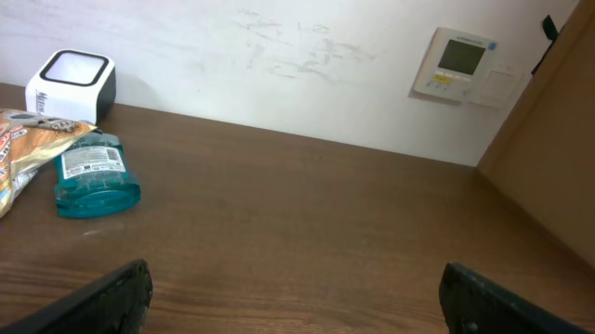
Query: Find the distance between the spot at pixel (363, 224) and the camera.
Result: Roughly 42.1 cm.
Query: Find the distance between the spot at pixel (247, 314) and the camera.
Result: Roughly 26.5 cm.
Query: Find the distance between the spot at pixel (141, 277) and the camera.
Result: Roughly 8.9 cm.
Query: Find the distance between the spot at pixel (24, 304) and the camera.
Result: Roughly 22.9 cm.
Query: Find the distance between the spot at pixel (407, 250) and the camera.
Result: Roughly 39.5 cm.
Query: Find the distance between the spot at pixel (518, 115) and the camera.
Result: Roughly 65.0 cm.
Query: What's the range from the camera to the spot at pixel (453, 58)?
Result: Roughly 59.6 cm.
